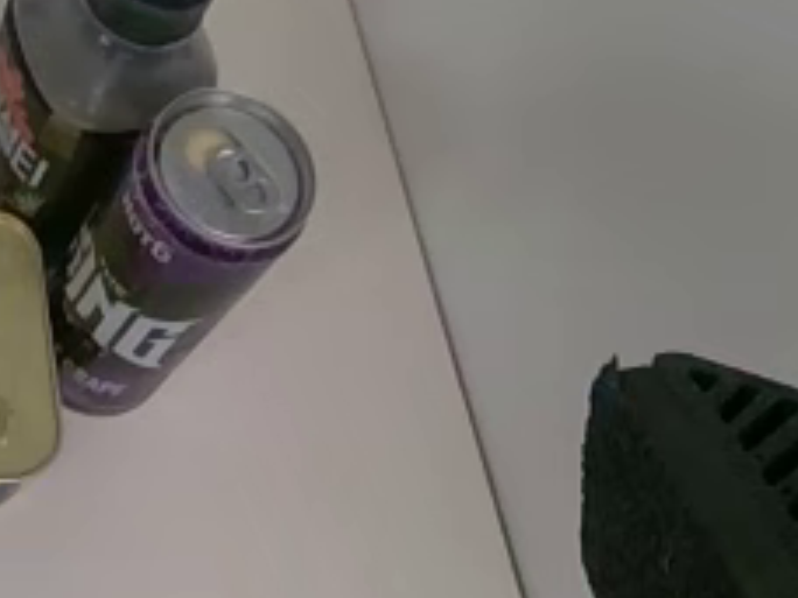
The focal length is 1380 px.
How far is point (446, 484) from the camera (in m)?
0.58
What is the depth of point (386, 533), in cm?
55.7
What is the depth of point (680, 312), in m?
0.48
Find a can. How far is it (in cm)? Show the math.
Location: (211, 197)
Opposite edges: (110, 201), (226, 307)
Span in pixels = √((226 - 110)² + (307 - 201)²) = 157 px
True span ≈ 4.9 cm
Distance = focal length × true span / span in pixels = 1380 × 4.9 / 157 = 43.1 cm
